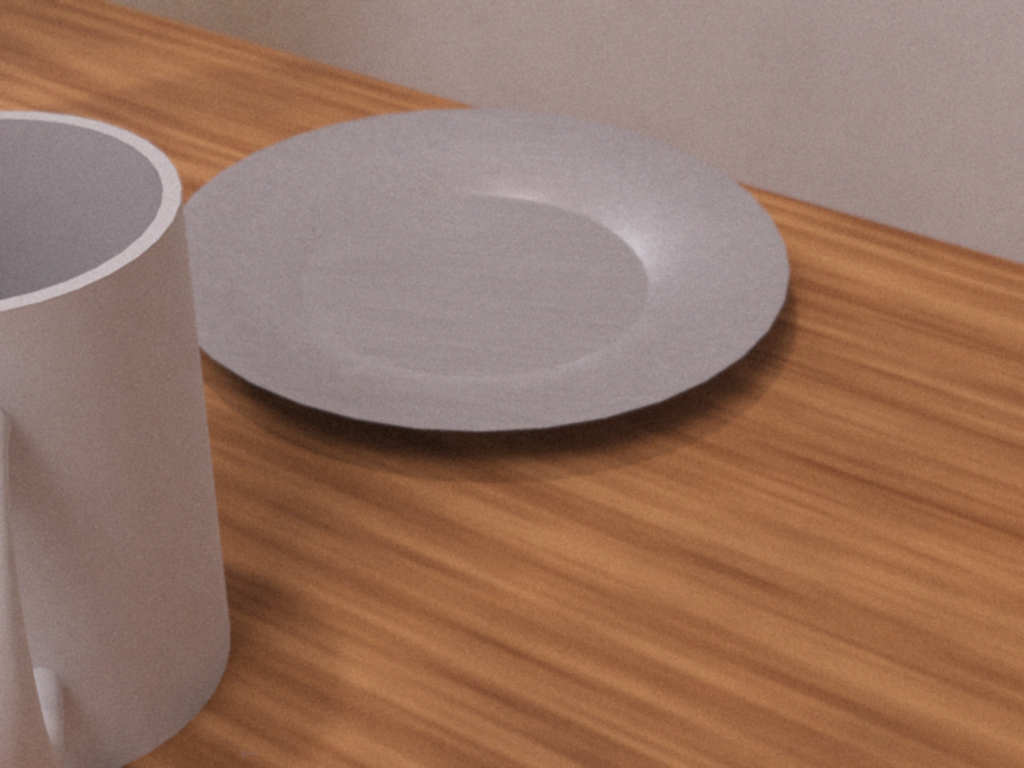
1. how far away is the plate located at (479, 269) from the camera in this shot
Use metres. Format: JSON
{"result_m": 0.448}
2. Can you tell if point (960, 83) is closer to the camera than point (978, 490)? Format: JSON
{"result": false}
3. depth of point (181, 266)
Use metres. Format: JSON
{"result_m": 0.275}
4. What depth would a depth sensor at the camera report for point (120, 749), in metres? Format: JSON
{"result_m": 0.303}
